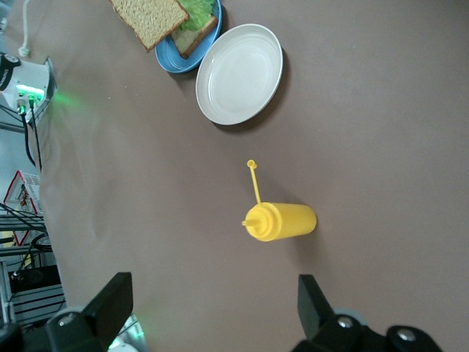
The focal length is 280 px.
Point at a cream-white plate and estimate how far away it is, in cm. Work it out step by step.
Location: (239, 70)
Edge pixels: (210, 119), (269, 29)
Apparent size = sqrt((269 - 210)^2 + (119 - 29)^2) = 108 px
Actual size: about 19.8 cm
Distance = focal length * actual size / apparent size = 280 * 19.8 / 108 = 51.3 cm
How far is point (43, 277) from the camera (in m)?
1.456
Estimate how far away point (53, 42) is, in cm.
107.8
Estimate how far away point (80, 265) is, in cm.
79.8
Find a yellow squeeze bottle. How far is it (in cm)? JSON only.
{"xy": [271, 221], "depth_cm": 33.2}
